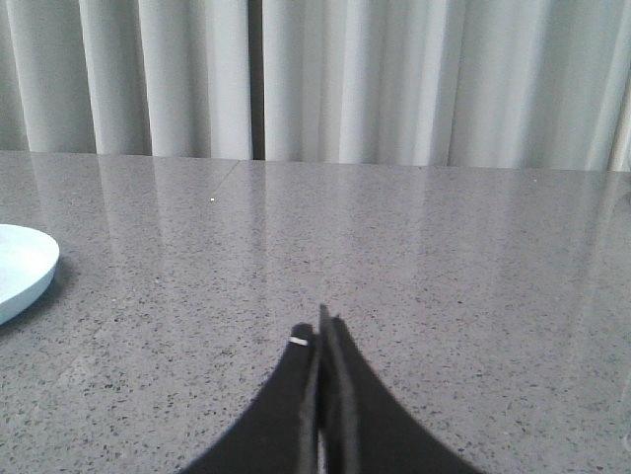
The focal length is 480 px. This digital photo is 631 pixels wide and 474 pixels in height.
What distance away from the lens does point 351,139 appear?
0.716 meters

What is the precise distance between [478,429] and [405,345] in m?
0.071

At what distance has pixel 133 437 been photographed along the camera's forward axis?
22.4 cm

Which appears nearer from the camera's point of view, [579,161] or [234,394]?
[234,394]

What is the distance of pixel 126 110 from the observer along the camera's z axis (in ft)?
2.458

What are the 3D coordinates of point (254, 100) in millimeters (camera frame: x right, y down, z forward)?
(-86, -188, 731)

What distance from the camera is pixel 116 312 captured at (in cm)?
32.4

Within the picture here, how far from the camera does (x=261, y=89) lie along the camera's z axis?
2.377ft

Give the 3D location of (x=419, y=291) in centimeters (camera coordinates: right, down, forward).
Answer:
(8.0, 4.9, 36.1)

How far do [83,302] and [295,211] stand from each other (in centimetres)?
24.3

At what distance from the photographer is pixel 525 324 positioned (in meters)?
0.323

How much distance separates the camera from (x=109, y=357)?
279mm

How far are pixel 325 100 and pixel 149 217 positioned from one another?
0.337m

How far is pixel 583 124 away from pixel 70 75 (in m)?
0.759

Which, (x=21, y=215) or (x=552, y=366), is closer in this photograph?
(x=552, y=366)

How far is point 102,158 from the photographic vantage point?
2.405 feet

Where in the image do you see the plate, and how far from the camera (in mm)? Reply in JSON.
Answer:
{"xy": [22, 264], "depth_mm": 375}
